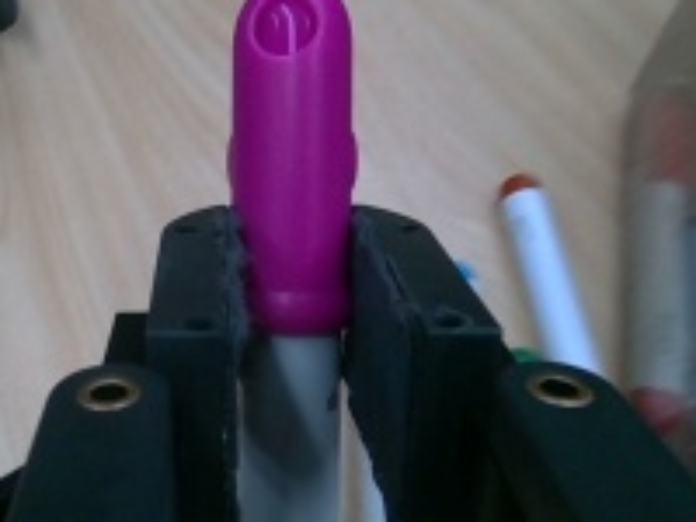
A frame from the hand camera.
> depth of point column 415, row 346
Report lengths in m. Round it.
0.07
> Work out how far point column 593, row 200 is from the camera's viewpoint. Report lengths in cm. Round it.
30
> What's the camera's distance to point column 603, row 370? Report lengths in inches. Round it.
10
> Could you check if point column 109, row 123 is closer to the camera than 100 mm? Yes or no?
No
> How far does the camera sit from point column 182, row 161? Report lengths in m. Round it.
0.27
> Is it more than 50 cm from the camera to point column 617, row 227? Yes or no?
No
